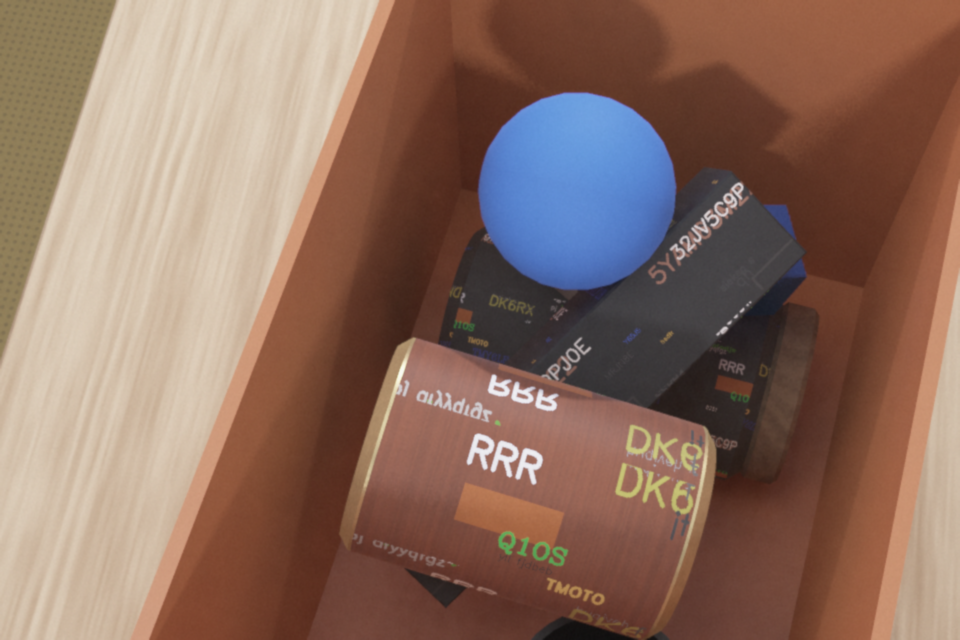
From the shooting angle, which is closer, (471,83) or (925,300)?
(925,300)

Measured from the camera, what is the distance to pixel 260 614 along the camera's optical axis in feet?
1.844

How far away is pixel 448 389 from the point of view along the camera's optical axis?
1.657ft

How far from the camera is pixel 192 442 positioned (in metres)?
0.697

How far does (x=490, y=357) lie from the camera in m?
0.634

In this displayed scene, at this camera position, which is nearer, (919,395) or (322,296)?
(919,395)

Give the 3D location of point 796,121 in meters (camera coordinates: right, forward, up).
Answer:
(0.123, 0.619, 0.077)

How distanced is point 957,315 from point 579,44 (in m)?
0.229

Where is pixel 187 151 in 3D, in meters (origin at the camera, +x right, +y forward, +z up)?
(-0.140, 0.761, 0.081)

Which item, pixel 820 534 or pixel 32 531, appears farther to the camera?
pixel 32 531

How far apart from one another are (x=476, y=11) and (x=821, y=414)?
23.4cm

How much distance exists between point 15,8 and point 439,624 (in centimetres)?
124.8

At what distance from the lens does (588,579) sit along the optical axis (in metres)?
0.501

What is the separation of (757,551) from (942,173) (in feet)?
0.653

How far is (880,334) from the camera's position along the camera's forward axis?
1.978ft

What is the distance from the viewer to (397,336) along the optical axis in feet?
2.238

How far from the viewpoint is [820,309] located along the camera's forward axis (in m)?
0.716
